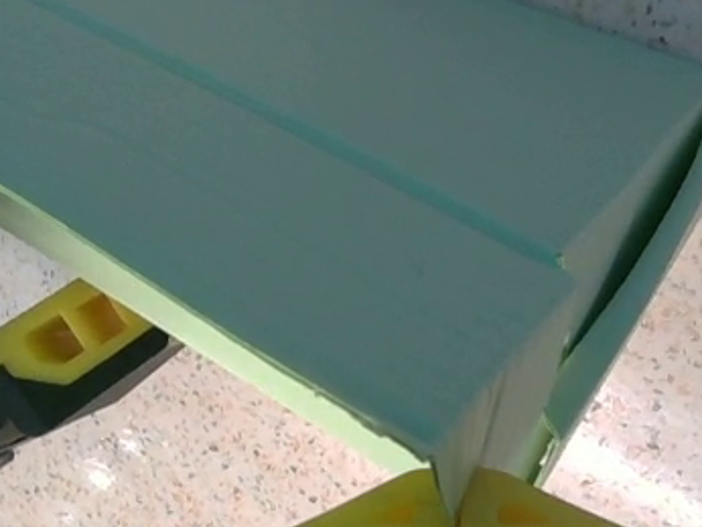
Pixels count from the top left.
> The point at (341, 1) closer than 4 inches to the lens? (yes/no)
no
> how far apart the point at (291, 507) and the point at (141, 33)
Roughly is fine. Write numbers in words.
eight inches
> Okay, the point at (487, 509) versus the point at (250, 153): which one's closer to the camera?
the point at (487, 509)
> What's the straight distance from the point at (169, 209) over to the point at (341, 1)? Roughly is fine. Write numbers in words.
four inches
